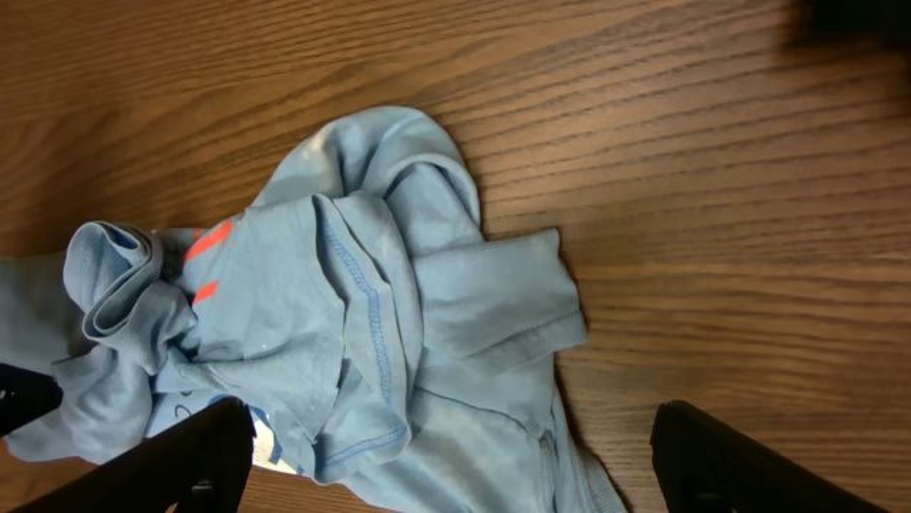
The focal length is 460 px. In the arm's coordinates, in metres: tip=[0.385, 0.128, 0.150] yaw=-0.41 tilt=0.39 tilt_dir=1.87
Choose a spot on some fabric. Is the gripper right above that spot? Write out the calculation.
Fabric: at (339, 311)
Spot straight below the gripper: (526, 286)
Offset right in the picture ≈ -0.093 m
Offset up in the picture ≈ -0.014 m
Picture right, in the arm's axes = (cos(yaw), sin(yaw)) = (cos(-0.41), sin(-0.41)) = (0.917, -0.399)
Picture up, in the arm's axes = (-sin(yaw), cos(yaw)) = (0.399, 0.917)
Move = offset right * picture right + offset up * picture up = -0.093 * (0.917, -0.399) + (-0.014) * (0.399, 0.917) = (-0.091, 0.024) m
Goal = tip + move = (0.385, 0.128) + (-0.091, 0.024) = (0.294, 0.152) m
Length of the move = sqrt((-0.091)^2 + 0.024^2) = 0.094 m
Lined up (within 0.02 m)? 0.094 >= 0.02, so no
